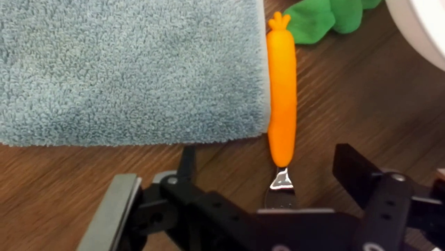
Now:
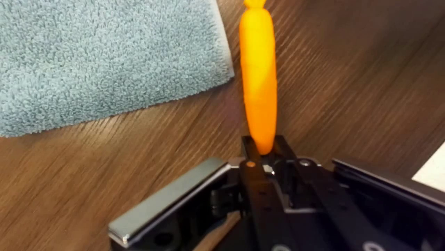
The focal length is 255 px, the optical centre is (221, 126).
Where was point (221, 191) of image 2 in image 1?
on the gripper
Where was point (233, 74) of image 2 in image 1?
[265, 131]
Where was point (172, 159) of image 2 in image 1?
hidden
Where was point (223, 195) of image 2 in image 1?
on the gripper
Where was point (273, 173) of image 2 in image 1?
moved
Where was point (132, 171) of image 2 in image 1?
hidden
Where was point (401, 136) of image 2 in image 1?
hidden
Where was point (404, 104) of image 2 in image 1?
hidden
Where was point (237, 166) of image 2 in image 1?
on the gripper
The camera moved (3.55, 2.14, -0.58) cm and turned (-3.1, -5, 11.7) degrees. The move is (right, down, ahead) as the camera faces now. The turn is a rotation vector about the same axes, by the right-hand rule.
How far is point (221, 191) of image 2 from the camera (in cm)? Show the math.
Match in image 1: it moves with the camera, so can't triangulate
Depth ≈ 11.8 cm
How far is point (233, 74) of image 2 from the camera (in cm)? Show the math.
Match in image 1: (265, 131)
Lens distortion: small
Without the rotation = (265, 131) rotated by (3.1, 5, -11.7) degrees = (287, 106)
Disparity in x = 287 − 233 = 54 px
Pixels from centre = 287 − 221 = 66 px
Depth = (focal length × move right − pixels from centre × move ahead) / disparity = (255 × 3.55 − 66 × (-0.58)) / 54 = (905.25 − (-38.28)) / 54 = 943.53 / 54 = 17.5 cm
